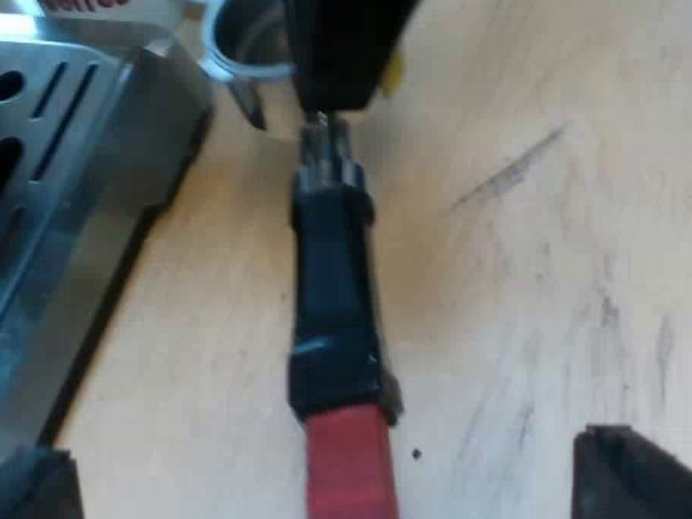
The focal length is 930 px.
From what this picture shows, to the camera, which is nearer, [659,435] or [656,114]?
[659,435]

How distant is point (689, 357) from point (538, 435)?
0.064 metres

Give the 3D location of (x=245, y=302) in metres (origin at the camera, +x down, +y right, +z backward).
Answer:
(0.019, -0.044, -0.405)

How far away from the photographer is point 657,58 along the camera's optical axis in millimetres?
440

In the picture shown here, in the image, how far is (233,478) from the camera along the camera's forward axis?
1.181 ft

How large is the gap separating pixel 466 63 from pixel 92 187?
0.627ft

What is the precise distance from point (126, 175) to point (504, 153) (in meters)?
0.168

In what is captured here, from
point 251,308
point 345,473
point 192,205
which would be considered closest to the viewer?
point 345,473

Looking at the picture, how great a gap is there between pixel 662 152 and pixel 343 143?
0.619 feet

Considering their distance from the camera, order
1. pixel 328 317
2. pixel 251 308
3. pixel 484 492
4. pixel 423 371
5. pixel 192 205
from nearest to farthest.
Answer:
pixel 328 317 → pixel 484 492 → pixel 423 371 → pixel 251 308 → pixel 192 205

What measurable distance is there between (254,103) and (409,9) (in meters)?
0.073

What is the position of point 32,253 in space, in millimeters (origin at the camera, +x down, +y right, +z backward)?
(-2, -125, -368)

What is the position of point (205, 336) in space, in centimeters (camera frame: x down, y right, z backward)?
(3.3, -6.1, -39.9)

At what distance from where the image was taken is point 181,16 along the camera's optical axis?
1.684 ft

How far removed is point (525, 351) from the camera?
0.369 meters

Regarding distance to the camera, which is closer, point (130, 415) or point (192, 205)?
point (130, 415)

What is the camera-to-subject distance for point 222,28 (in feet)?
0.997

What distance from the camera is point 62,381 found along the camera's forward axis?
0.371 m

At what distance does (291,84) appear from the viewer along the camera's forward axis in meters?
0.279

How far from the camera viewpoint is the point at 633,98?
0.429 metres

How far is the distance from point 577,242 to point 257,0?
168 mm

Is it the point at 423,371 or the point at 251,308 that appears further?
the point at 251,308

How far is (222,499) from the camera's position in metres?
0.356
